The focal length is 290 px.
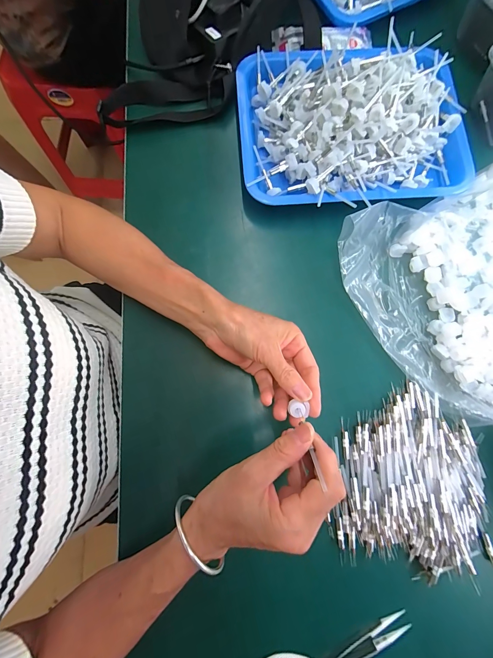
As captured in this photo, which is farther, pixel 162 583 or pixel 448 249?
pixel 448 249

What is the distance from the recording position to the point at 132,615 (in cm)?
23.0

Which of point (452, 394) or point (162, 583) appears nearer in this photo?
point (162, 583)

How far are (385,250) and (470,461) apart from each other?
0.248 metres

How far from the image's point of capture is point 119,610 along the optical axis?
0.230 m

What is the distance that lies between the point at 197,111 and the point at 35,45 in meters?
0.511

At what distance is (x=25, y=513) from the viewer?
202 millimetres

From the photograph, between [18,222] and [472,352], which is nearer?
[18,222]

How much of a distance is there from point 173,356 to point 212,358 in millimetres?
45

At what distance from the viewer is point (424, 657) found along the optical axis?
1.021ft

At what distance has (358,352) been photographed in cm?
33.9

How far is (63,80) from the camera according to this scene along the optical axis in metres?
0.688

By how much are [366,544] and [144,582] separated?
0.215 meters

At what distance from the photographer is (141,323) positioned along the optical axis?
1.088ft

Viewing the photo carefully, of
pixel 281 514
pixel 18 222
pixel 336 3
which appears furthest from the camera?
pixel 336 3

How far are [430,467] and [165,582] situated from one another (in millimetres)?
270

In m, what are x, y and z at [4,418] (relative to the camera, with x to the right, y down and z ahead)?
(-0.168, 0.062, 0.201)

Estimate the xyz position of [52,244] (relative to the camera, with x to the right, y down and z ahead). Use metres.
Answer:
(-0.206, -0.090, 0.306)

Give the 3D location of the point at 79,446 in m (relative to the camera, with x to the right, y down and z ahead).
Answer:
(-0.145, 0.102, 0.251)

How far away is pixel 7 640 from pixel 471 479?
1.426 ft

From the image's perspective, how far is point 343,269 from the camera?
1.112ft

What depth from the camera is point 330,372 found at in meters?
0.340

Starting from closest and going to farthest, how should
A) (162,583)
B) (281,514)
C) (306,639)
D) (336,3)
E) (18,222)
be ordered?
(281,514) < (162,583) < (18,222) < (306,639) < (336,3)
